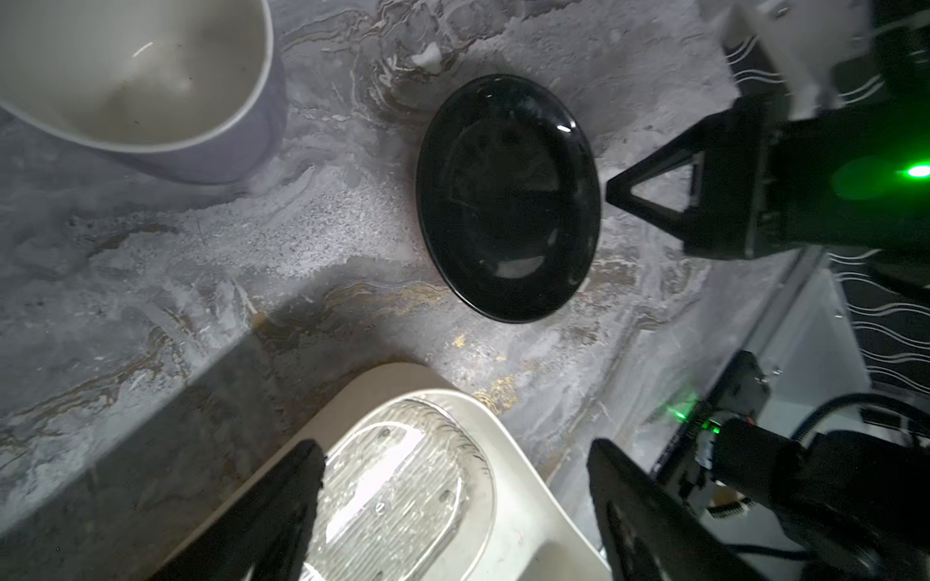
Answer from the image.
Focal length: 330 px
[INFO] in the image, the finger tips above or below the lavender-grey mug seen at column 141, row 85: below
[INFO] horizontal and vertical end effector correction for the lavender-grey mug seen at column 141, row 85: left: 16.3 cm / up: 9.3 cm
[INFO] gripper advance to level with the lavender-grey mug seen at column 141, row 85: 13.3 cm
